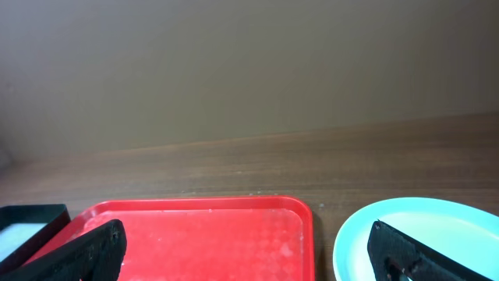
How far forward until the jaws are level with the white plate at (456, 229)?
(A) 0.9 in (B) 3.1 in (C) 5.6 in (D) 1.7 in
(C)
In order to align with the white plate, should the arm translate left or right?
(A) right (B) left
(A)
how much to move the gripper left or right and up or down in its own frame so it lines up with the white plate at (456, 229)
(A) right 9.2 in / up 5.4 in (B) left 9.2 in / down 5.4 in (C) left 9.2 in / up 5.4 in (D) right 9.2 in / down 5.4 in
(D)
